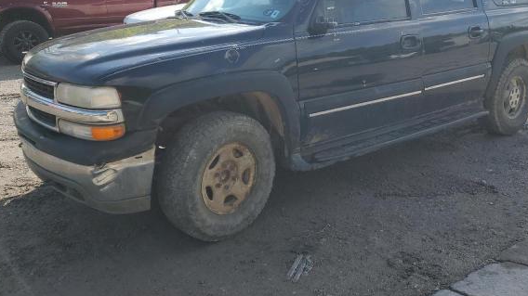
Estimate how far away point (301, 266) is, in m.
2.893
